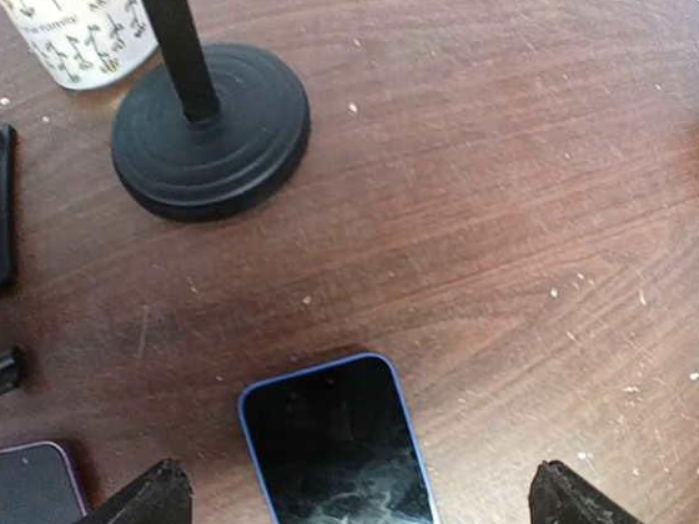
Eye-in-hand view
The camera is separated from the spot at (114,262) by 19.4 cm.
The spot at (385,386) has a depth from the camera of 17.8 cm.
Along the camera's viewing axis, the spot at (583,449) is 18.4 cm out.
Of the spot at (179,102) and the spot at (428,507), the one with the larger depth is the spot at (179,102).
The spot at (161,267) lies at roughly 19.5 cm from the camera.
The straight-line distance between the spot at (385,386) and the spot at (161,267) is 12.2 cm.
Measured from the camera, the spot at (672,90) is 26.9 cm away.
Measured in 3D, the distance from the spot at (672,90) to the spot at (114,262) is 43.2 cm.
